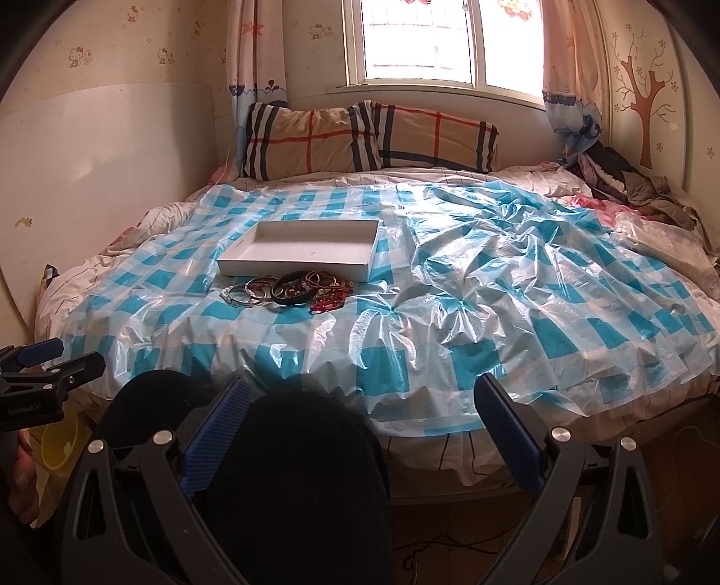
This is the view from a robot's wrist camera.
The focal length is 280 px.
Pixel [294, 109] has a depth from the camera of 1.125 meters.
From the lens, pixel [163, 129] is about 0.806 meters away.
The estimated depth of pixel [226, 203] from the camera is 0.908 meters.
